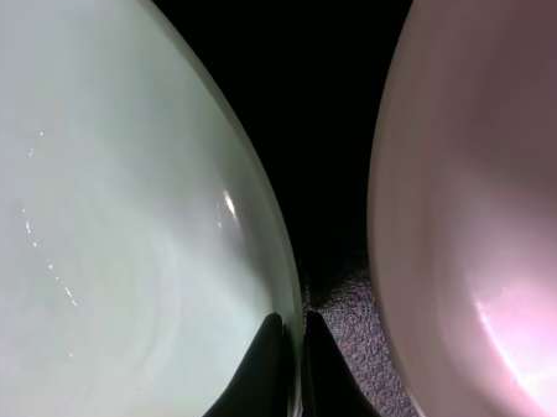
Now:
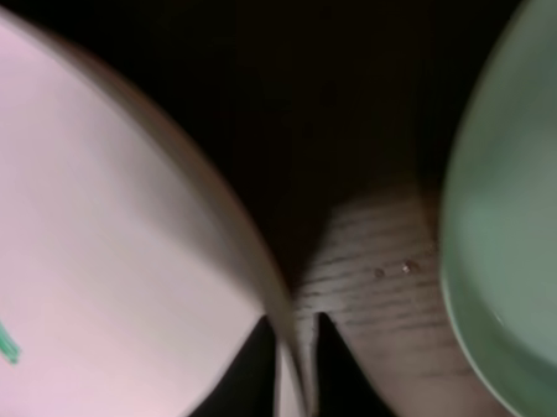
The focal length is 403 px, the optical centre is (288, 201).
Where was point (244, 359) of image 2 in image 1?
on the gripper
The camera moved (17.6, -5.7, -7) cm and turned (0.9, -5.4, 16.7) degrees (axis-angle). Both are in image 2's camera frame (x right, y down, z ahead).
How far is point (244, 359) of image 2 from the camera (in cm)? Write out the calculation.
Same point in image 1: it moves with the camera, so can't triangulate
Depth by eye ≈ 7.0 cm
